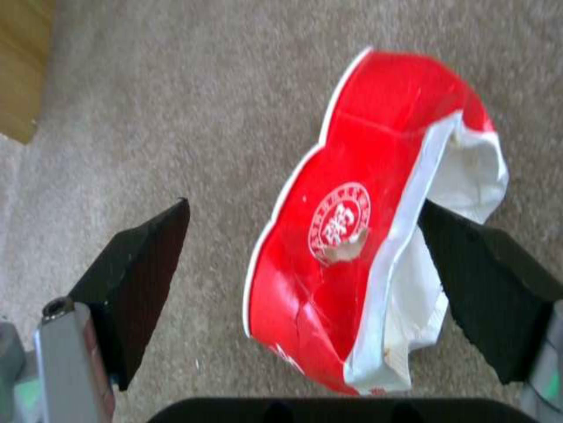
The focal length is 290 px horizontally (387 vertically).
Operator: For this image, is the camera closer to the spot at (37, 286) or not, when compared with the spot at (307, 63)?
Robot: nope
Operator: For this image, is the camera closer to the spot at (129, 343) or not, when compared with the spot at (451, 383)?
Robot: yep
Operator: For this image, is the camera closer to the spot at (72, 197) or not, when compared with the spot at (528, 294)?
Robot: nope
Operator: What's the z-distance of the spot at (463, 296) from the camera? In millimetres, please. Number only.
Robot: 97
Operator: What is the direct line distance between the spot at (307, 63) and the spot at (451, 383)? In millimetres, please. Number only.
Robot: 199
